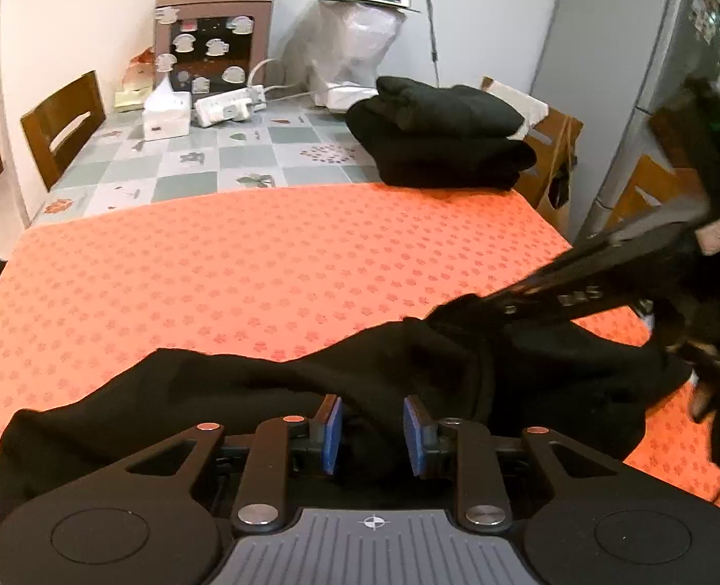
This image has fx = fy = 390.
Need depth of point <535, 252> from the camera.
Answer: 502 millimeters
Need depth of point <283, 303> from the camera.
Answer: 350 millimeters
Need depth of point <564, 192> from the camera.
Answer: 959 millimeters
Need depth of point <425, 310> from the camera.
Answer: 369 millimeters
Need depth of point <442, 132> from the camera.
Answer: 525 millimeters
